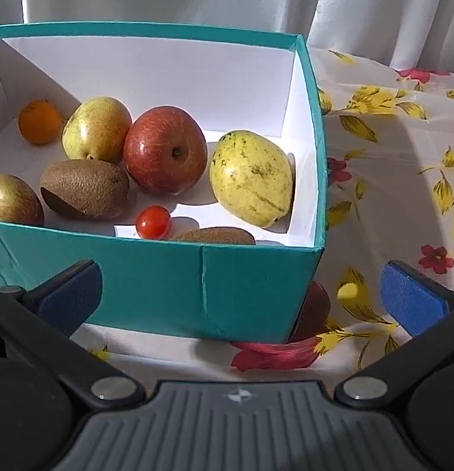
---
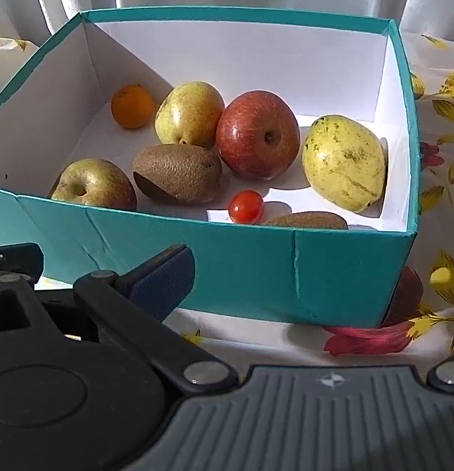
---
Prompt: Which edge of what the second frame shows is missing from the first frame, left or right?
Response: left

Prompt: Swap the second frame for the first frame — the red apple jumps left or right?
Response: left

